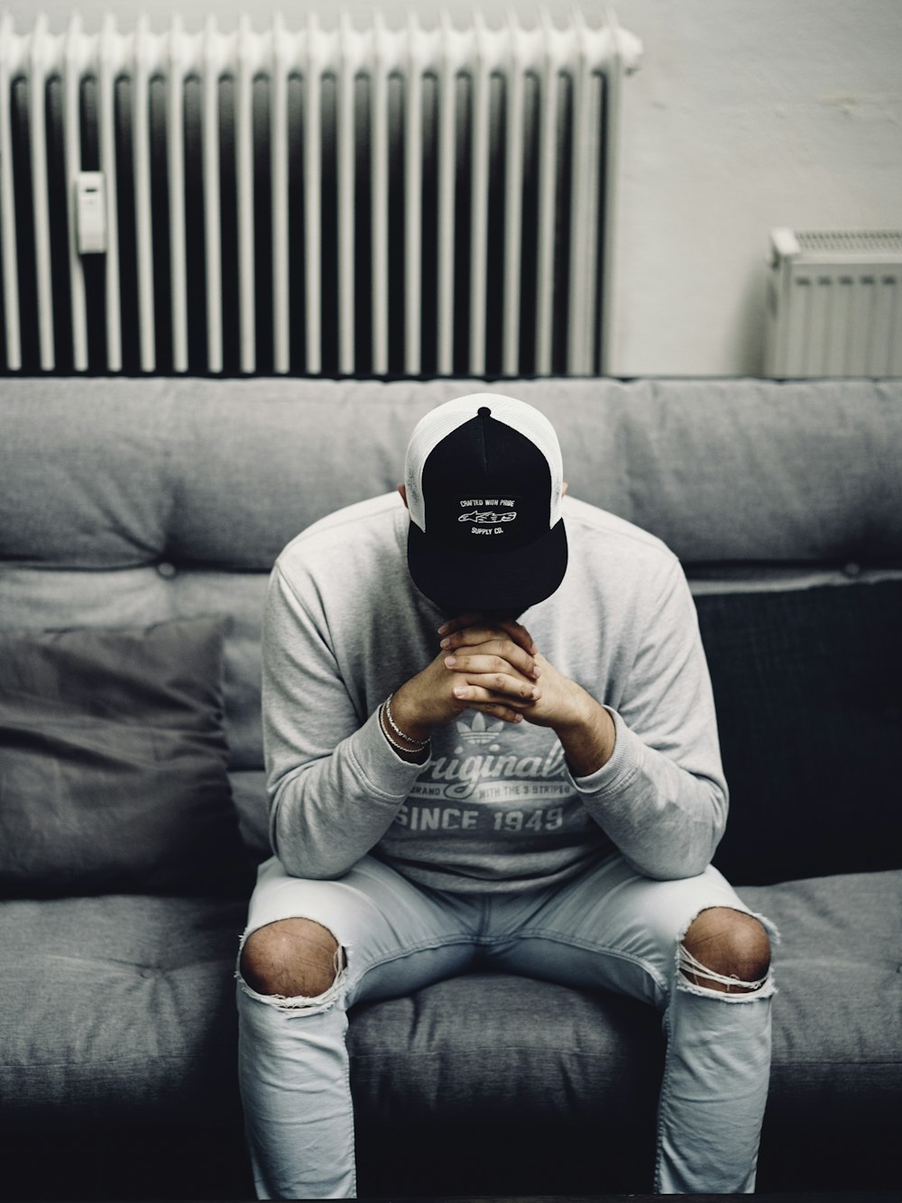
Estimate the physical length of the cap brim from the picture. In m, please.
0.18 metres

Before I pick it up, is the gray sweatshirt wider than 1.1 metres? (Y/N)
N

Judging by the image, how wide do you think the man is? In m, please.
0.53 metres

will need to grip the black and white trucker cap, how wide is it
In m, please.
0.17 metres

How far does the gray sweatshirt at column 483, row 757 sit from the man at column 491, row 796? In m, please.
0.05 metres

